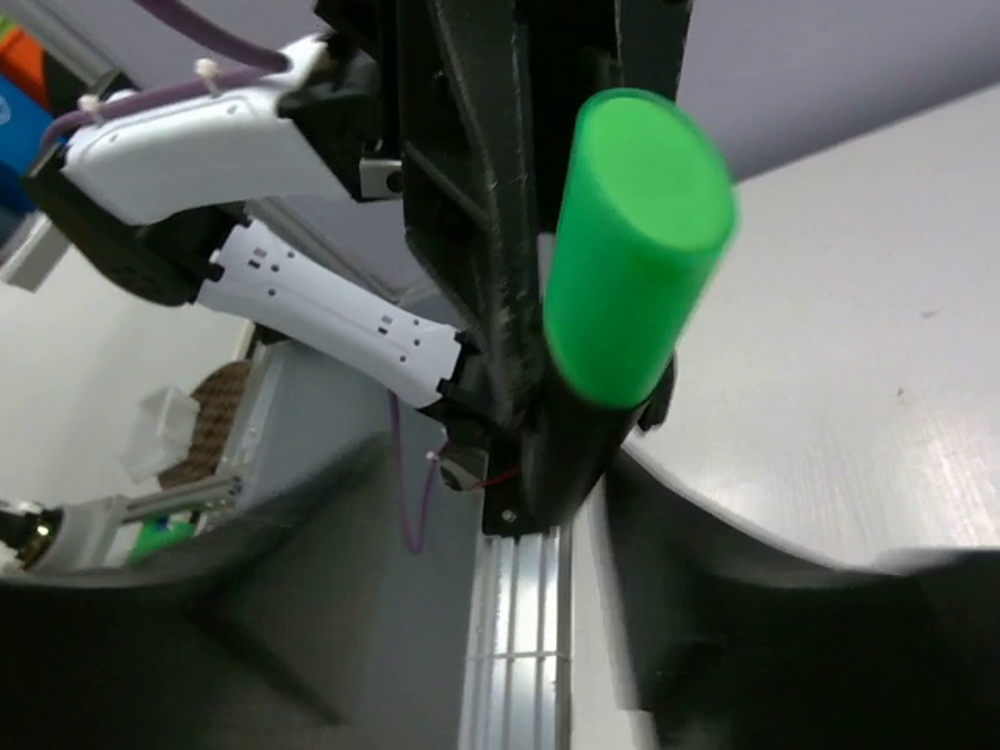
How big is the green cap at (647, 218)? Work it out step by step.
Physical span ≈ 3.9 cm
Edge pixels: (613, 406), (669, 102)
Span in pixels = √((669 - 613)² + (406 - 102)²) = 309 px
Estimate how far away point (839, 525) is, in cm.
43.7
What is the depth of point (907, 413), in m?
0.45
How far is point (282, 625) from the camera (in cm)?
8.6
